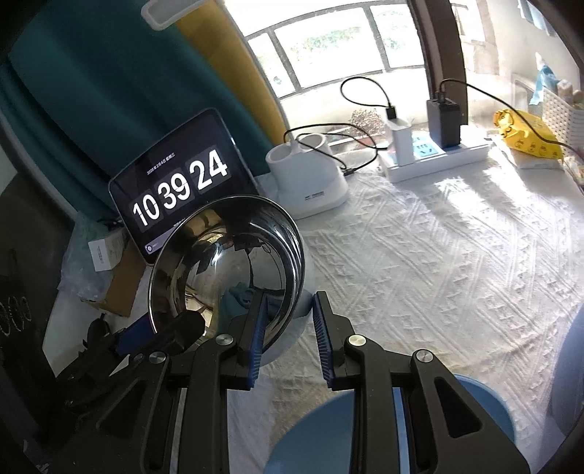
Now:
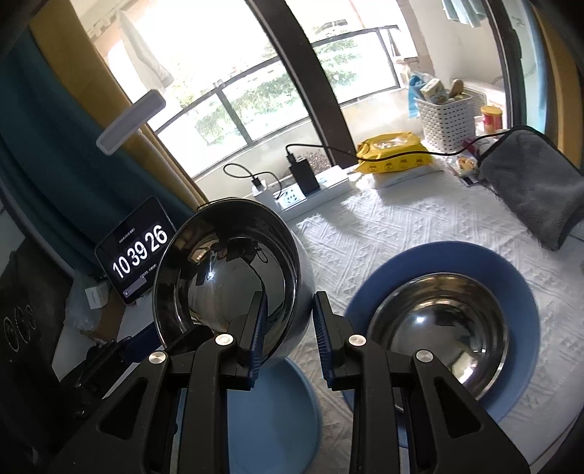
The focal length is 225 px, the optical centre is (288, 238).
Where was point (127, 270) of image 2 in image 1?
[154, 214]
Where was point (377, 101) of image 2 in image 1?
hidden
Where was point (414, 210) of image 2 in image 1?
[555, 206]
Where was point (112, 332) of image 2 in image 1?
[124, 304]
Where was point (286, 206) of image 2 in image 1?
[420, 157]
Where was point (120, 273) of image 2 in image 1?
[143, 218]
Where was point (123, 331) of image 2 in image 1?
[142, 302]
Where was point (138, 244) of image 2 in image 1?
[176, 178]
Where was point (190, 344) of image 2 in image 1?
on the gripper
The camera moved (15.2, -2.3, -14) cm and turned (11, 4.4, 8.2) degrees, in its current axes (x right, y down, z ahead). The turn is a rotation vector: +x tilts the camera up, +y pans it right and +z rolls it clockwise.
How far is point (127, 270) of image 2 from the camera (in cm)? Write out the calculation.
In image 1: (154, 214)
Lens distortion: too large to triangulate
Estimated depth: about 45.2 cm
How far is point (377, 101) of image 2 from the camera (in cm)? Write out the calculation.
In image 1: hidden, so can't triangulate
Estimated depth: about 161.2 cm
